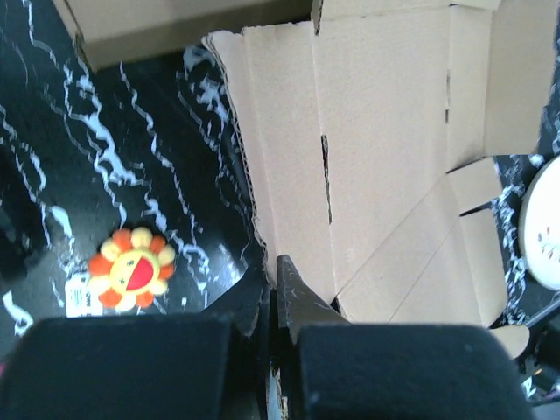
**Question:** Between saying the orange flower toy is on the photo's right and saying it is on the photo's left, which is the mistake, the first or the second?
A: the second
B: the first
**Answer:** B

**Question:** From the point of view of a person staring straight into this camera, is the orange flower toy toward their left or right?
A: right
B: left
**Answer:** A

